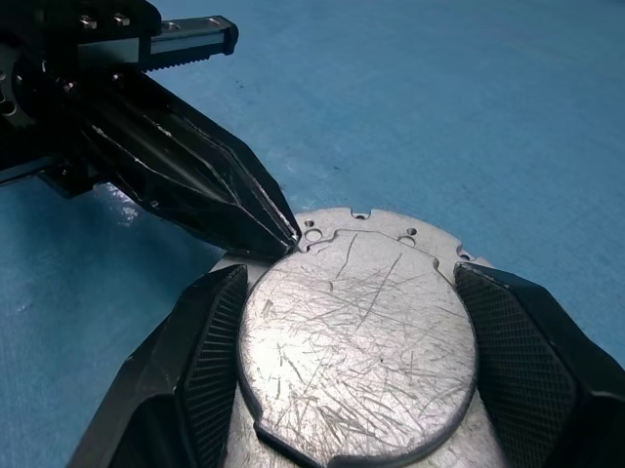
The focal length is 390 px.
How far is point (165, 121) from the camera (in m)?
0.107
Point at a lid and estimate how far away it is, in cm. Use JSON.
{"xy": [355, 341], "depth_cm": 8.4}
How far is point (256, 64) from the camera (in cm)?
27.7
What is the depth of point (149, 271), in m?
0.161
